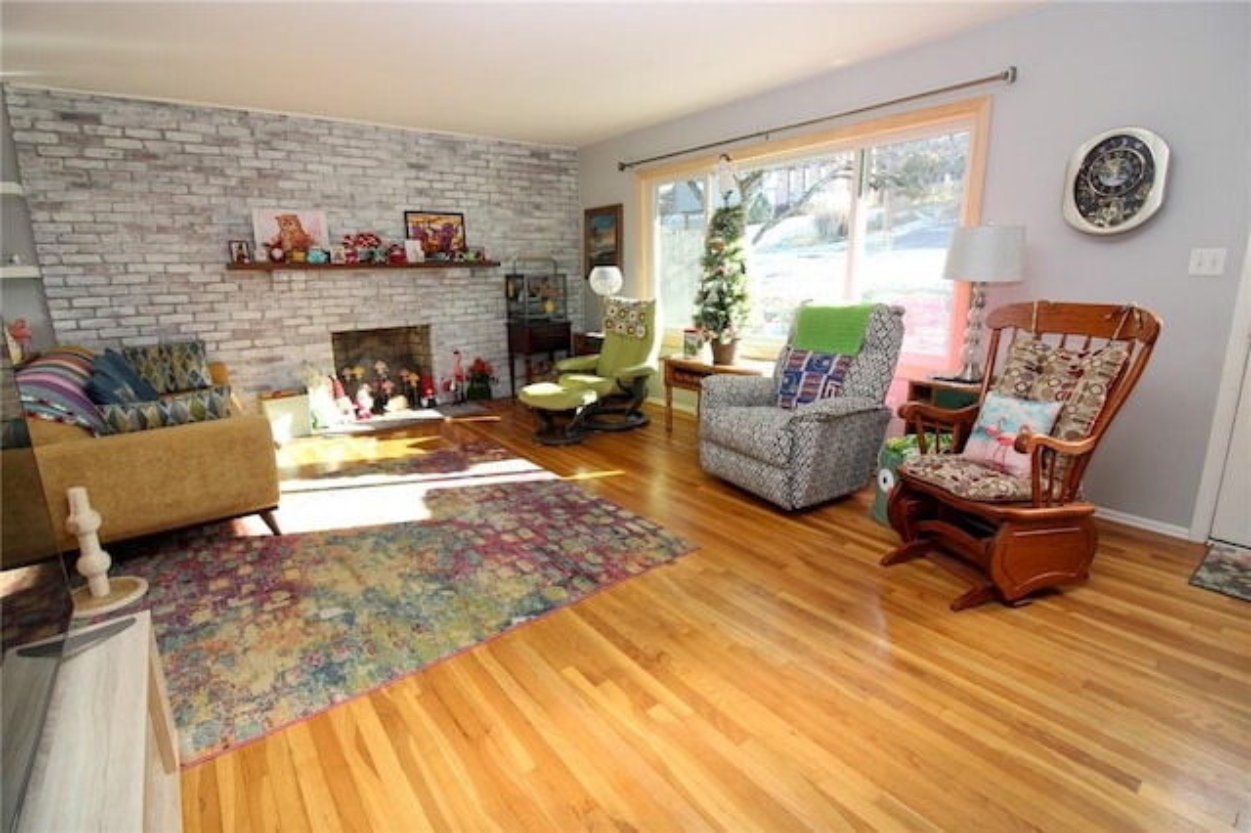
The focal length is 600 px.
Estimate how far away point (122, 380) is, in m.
3.055
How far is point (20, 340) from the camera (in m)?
3.646
